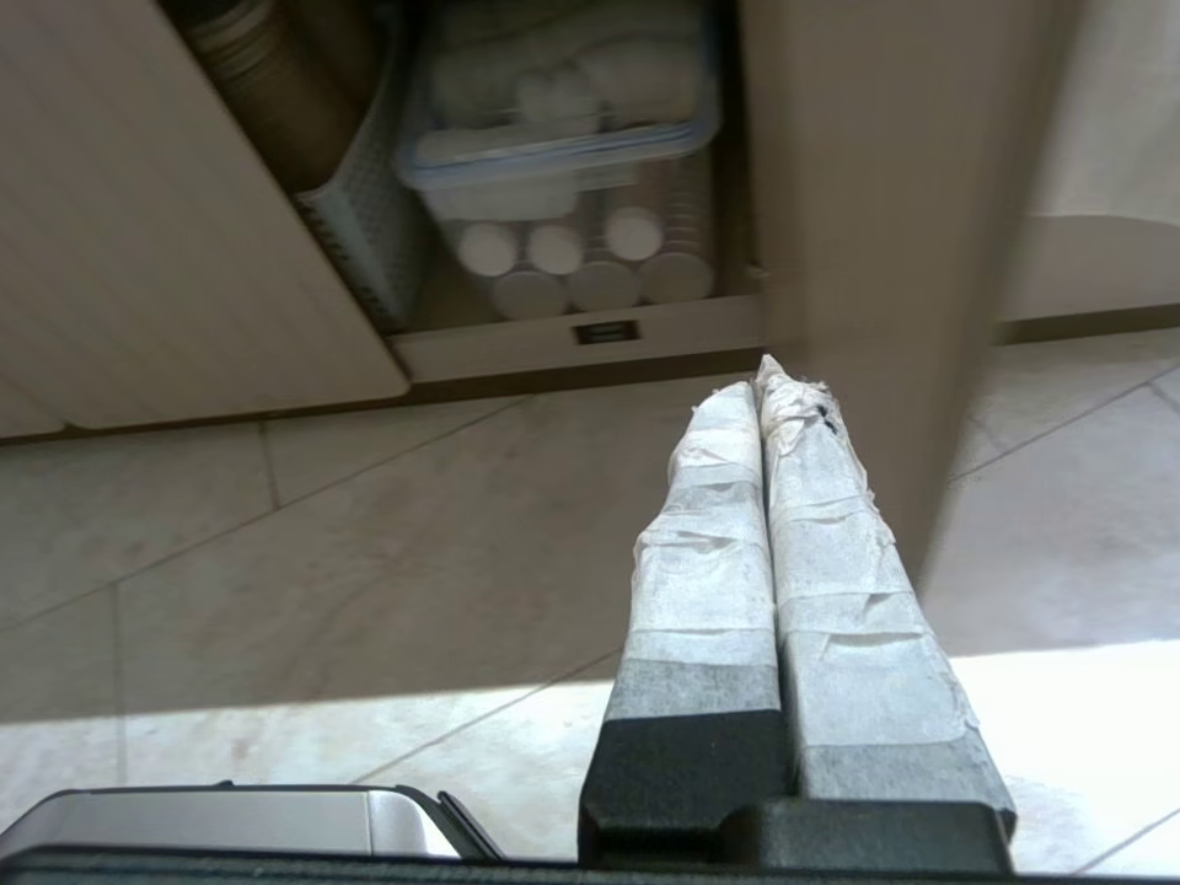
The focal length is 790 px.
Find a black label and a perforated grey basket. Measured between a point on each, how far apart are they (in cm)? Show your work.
Black label: pixel (595, 333), depth ≈ 87.0 cm
Perforated grey basket: pixel (365, 216), depth ≈ 81.8 cm
Gap across the image ≈ 26.1 cm
Depth gap = 87.0 − 81.8 = 5.2 cm
Straight-line distance = √(gap across the image² + depth gap²) = √(26.1² + 5.2²) = 26.6 cm
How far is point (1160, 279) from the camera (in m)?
0.830
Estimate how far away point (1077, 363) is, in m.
0.891
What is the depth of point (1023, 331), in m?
0.894
